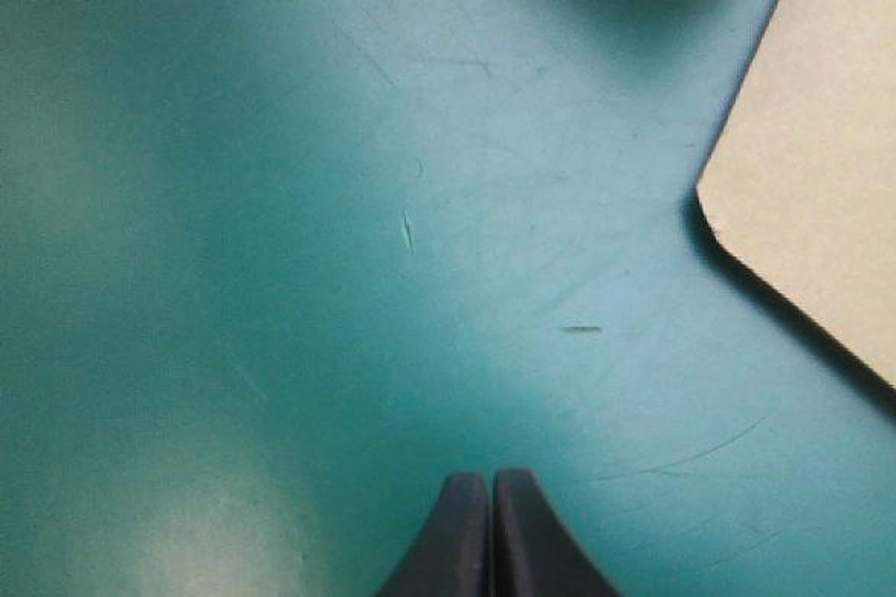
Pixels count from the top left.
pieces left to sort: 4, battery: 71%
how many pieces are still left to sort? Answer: 4 pieces
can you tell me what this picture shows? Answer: a scratched blue-green surface with a flat tan piece at the right edge and the dark tips of a gripper at the bottom.
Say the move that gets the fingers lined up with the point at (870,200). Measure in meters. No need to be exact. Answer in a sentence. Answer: The gripper is lined up with the point at (870,200) once it moves 0.09 m to the right and 0.04 m up.
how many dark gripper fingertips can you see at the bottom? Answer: there are two dark fingertips at the bottom.
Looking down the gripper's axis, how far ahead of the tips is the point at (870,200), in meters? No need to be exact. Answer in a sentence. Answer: The along-axis distance from the fingertips to the point at (870,200) works out to 0.08 m.
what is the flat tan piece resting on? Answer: it's on a scuffed teal green surface.
